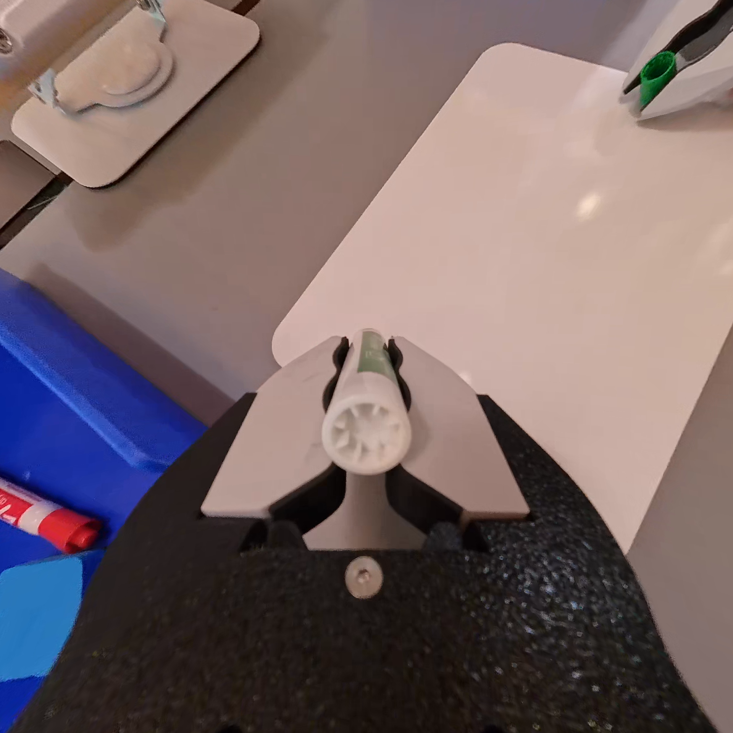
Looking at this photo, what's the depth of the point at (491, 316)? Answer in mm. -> I'd say 194 mm.
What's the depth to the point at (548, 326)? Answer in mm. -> Roughly 188 mm.
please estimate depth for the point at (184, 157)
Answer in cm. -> 26.7 cm from the camera.
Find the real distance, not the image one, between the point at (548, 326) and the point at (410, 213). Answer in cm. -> 12.2 cm or so.
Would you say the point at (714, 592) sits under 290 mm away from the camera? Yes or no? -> yes
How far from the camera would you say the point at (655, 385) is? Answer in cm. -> Close to 17.2 cm.
